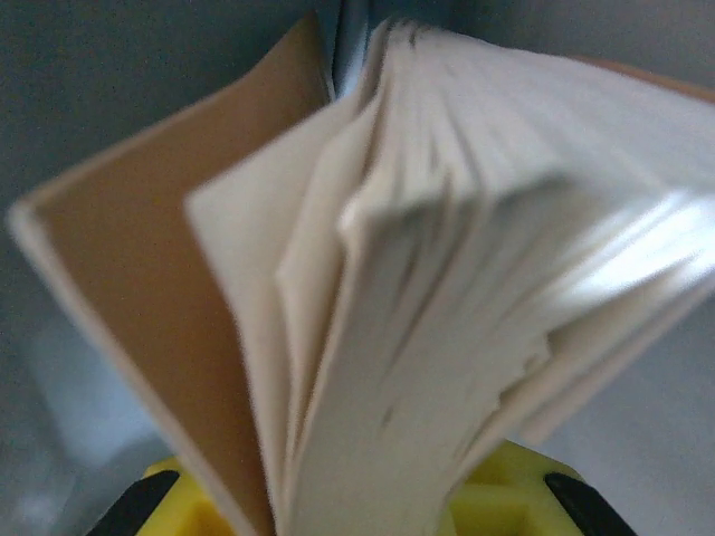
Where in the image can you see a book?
(425, 280)

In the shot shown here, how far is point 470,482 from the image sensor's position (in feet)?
0.207

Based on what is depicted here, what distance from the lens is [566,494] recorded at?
58 millimetres

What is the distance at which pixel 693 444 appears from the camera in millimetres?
174

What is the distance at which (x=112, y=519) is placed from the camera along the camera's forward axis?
0.176 ft

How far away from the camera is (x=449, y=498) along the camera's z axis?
59 mm

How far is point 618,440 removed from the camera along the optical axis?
20.1 centimetres

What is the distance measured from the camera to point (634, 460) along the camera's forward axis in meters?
0.196

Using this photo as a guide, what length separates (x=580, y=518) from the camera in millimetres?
54
